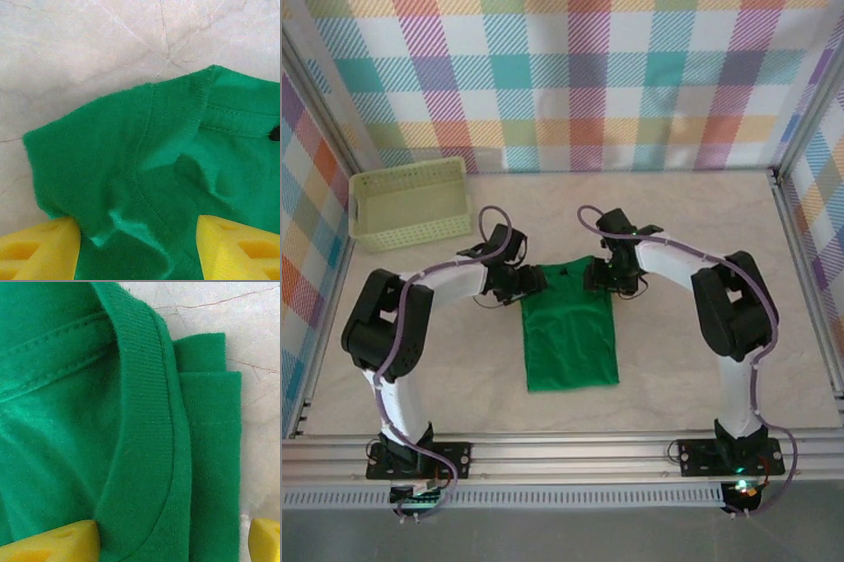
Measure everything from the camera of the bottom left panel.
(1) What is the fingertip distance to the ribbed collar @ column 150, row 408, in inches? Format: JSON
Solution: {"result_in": 1.8}
